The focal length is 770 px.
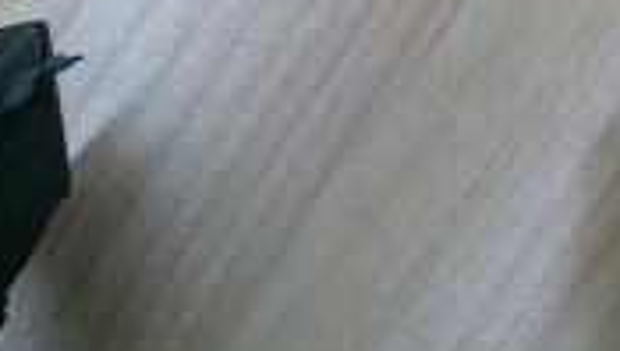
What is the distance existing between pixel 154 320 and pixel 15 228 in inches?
0.90

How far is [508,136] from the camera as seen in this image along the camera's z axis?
10.2 cm

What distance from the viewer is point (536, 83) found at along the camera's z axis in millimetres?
104

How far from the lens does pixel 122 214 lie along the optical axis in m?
0.100

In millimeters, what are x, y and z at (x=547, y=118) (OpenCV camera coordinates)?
(32, -8, 103)

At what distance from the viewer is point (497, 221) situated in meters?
0.099

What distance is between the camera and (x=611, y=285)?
0.316 ft

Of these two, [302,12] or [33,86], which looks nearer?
[33,86]

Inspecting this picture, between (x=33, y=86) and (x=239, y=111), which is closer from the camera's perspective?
(x=33, y=86)

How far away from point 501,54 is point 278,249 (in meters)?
0.041

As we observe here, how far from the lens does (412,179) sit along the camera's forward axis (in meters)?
0.101

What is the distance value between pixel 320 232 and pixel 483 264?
0.068 feet

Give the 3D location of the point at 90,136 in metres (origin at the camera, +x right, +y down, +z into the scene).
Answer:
(-0.029, -0.005, 0.103)

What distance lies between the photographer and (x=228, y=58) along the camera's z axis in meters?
0.106

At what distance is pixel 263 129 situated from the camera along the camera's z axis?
0.338ft

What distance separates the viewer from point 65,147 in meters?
0.098

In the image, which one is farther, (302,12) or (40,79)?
(302,12)

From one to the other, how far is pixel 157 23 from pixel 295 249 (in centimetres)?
3.8

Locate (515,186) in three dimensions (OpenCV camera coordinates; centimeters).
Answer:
(2.7, 0.1, 10.0)

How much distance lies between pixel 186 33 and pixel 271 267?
1.38 inches
